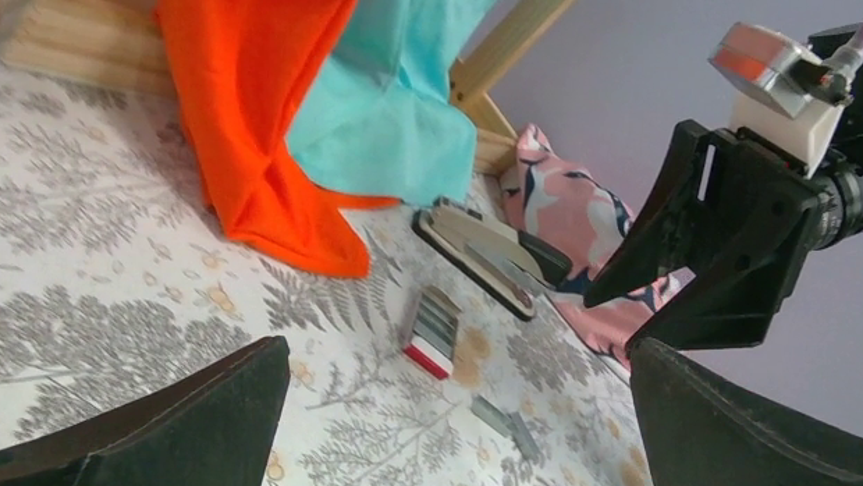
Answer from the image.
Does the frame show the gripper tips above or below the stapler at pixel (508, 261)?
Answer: In the frame, the gripper tips are below the stapler at pixel (508, 261).
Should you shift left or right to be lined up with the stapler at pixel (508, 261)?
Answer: Right.
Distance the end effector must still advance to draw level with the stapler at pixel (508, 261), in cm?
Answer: I'd say 29.0 centimeters.
